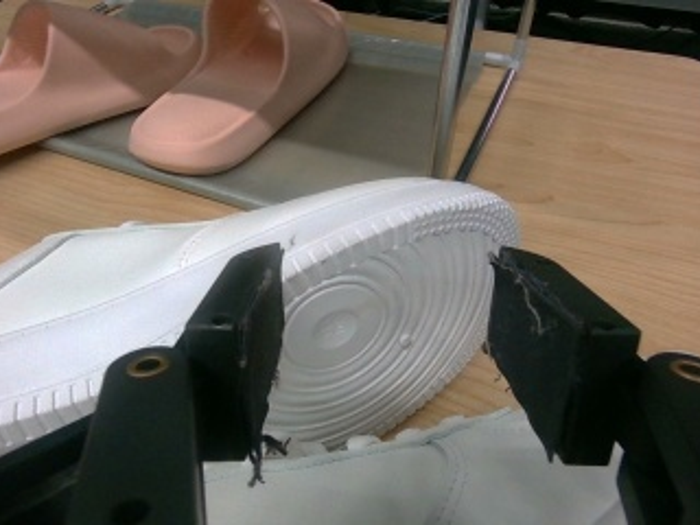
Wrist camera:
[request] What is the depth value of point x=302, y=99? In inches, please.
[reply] The camera is 14.9 in from point x=302, y=99.
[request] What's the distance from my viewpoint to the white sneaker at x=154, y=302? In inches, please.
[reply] Depth: 5.9 in.
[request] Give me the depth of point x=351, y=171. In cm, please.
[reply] Depth: 33.4 cm.
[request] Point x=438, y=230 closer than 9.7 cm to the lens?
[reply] no
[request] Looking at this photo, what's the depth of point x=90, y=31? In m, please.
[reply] Roughly 0.364 m.
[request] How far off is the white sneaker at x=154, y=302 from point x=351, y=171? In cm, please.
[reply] About 20.9 cm.
